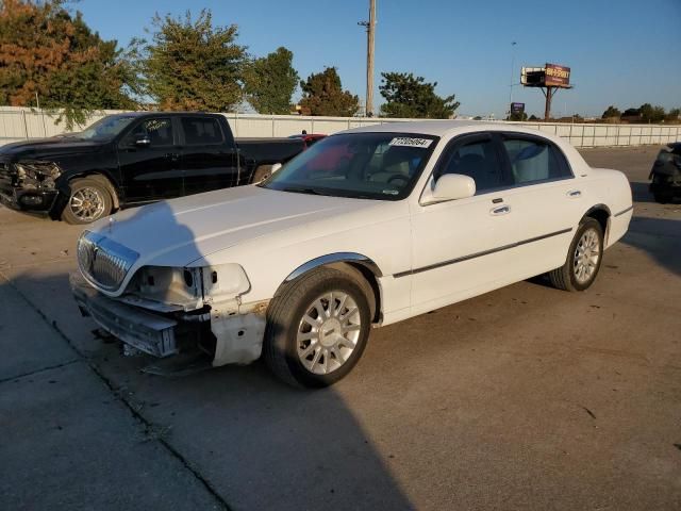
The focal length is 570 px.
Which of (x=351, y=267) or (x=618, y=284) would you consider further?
(x=618, y=284)

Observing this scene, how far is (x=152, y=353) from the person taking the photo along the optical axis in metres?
3.11

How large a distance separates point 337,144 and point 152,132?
5247 mm

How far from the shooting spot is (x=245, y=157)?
1002 cm

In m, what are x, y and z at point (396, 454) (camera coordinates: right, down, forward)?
(0.29, 1.02, 2.93)

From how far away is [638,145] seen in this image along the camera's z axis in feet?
144

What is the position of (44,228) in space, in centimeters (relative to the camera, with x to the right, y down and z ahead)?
(-450, -41, 862)

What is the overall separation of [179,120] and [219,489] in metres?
7.76

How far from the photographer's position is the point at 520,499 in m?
2.57

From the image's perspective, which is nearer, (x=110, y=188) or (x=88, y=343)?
(x=88, y=343)

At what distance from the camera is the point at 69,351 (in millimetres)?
4113

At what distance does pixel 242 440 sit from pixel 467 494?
120cm

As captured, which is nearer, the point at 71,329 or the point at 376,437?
the point at 376,437

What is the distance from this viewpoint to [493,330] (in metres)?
4.63

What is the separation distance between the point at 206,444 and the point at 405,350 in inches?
68.4

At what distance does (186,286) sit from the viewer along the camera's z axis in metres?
3.20

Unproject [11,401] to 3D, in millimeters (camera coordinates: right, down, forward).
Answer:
(-1988, 883, 3422)

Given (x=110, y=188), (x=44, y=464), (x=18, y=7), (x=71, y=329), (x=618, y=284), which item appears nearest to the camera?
(x=44, y=464)

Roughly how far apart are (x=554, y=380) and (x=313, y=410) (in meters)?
1.64

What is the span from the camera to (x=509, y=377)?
381 cm

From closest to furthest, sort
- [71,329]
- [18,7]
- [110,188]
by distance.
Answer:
[71,329] < [110,188] < [18,7]

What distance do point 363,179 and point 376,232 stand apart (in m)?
0.78

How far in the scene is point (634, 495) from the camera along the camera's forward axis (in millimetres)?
2607
